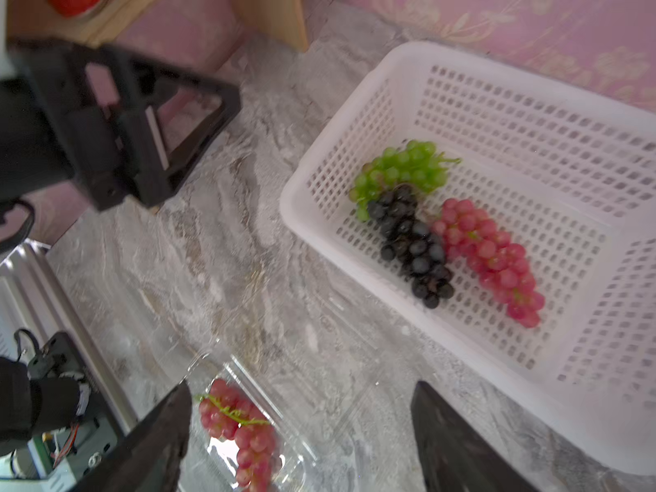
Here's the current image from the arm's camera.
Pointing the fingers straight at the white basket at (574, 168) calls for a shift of 30 centimeters to the right and 2 centimeters up.
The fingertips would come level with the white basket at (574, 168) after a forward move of 24 centimeters.
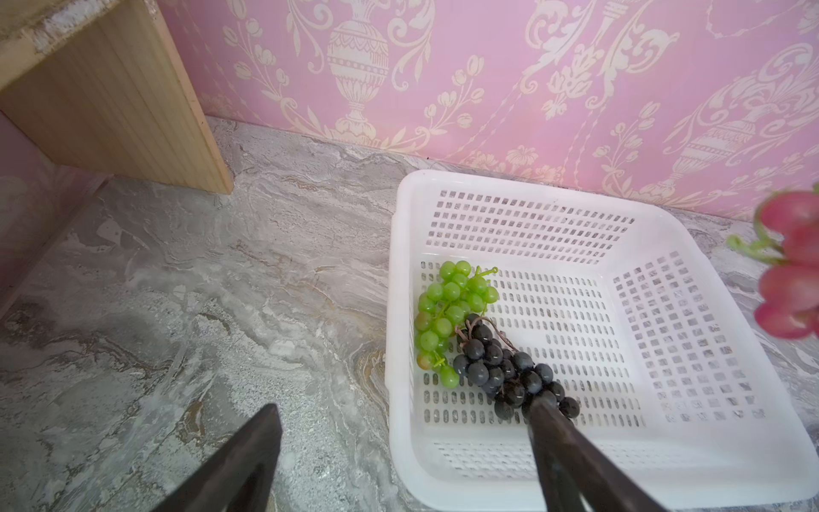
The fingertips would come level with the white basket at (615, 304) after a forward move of 25 centimeters.
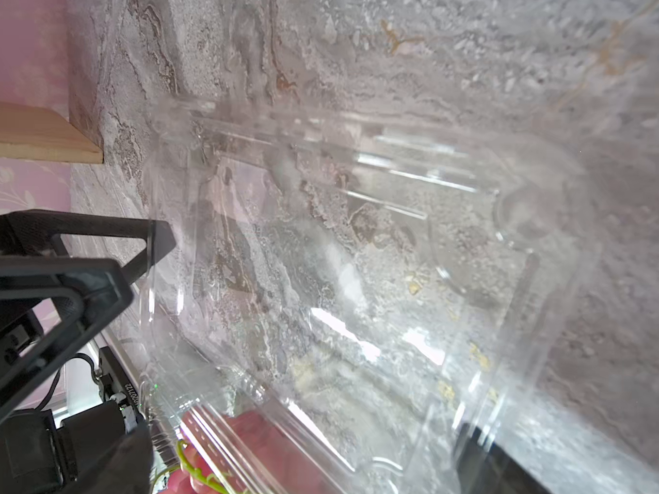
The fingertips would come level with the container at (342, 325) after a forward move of 7 centimeters.
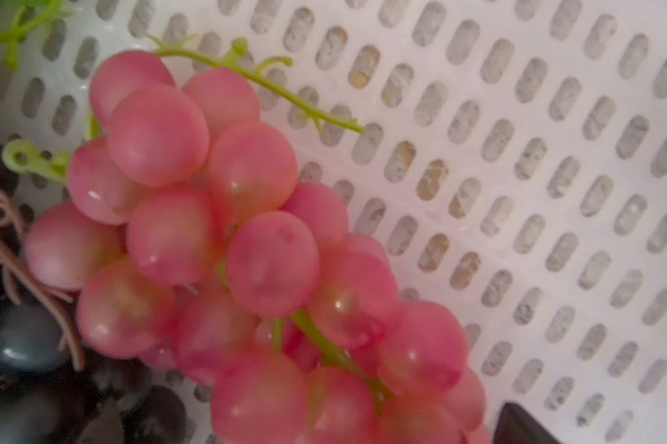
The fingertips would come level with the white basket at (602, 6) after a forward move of 5 centimeters.
